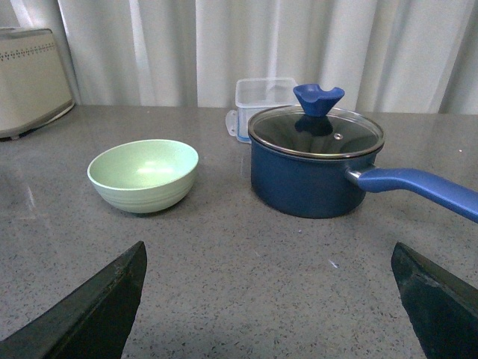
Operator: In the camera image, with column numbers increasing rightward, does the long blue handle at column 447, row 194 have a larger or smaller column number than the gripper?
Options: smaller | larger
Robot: larger
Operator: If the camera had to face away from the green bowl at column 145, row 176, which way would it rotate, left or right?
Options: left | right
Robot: right
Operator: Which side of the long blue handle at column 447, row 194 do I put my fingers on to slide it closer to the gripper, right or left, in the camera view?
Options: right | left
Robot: right
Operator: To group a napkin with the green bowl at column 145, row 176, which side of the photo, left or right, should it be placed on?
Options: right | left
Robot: left
